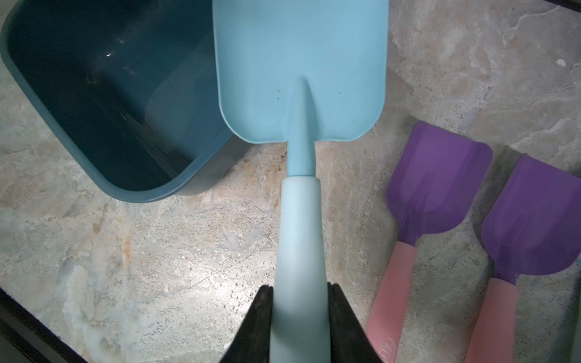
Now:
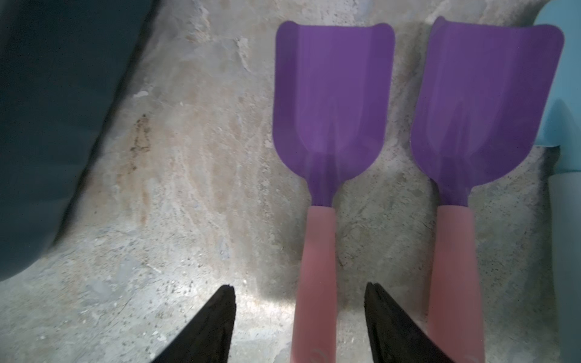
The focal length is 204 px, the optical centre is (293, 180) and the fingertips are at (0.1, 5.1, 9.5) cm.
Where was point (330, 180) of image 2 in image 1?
[416, 229]
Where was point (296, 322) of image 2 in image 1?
[371, 318]
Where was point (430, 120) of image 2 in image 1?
[499, 215]
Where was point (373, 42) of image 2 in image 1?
[476, 154]
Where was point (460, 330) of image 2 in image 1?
out of view
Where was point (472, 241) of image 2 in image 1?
[512, 313]
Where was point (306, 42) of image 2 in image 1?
[430, 138]
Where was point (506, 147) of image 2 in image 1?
[553, 254]
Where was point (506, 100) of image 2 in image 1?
[559, 222]
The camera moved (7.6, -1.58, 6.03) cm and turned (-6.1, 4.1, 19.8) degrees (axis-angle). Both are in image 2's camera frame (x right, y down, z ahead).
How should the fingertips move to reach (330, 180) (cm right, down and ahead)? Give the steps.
Match in image 1: (416, 229)
Lens distortion: small
With the camera's turn undone = (416, 229) rotated by (6.1, -4.1, -19.8) degrees = (401, 166)
Parallax in x = 401 - 330 = 71 px
Pixels from centre = 401 - 293 = 108 px
Depth = (focal length × move right - pixels from centre × move ahead) / parallax = (204 × 7.6 - 108 × 6.03) / 71 = (1550.4 - 651.24) / 71 = 899.16 / 71 = 12.7 cm
Right of the camera = (x - centre x) × depth / focal length = (330 - 293) × 12.7 / 204 = 2.3 cm
Down from the camera = (y - centre y) × depth / focal length = (180 - 180) × 12.7 / 204 = 0.0 cm
From the fingertips = (right, down, depth) - fingertips = (2.3, 0.0, 12.7) - (0.1, 5.1, 9.5) = (2.2, -5.1, 3.2) cm
Between the fingers? no
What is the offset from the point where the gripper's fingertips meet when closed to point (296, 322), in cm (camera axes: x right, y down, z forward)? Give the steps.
Match in image 1: (371, 318)
Lens distortion: small
With the camera's turn undone = (371, 318) rotated by (6.1, -4.1, -19.8) degrees = (386, 257)
Parallax in x = 386 - 296 = 90 px
Pixels from centre = 386 - 293 = 93 px
Depth = (focal length × move right - pixels from centre × move ahead) / parallax = (204 × 7.6 - 93 × 6.03) / 90 = (1550.4 - 560.79) / 90 = 989.61 / 90 = 11.0 cm
Right of the camera ≈ 0.1 cm
Down from the camera ≈ 7.2 cm
From the fingertips = (right, down, depth) - fingertips = (0.1, 7.2, 11.0) - (0.1, 5.1, 9.5) = (0.0, 2.1, 1.5) cm
Between the fingers? no
